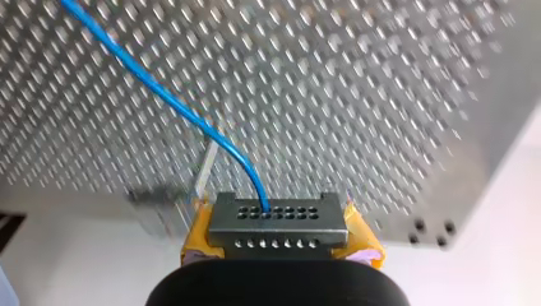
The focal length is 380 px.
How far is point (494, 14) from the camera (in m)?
0.24
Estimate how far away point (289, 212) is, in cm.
13.0
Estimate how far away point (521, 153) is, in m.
0.36
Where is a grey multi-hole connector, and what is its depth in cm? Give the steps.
Pixel: (295, 232)
Edge pixels: (209, 225), (345, 225)
Size in pixels = 345 - 209 = 136 px
Real size ≈ 4.3 cm
Depth = focal length · real size / size in pixels = 380 · 4.3 / 136 = 12.0 cm
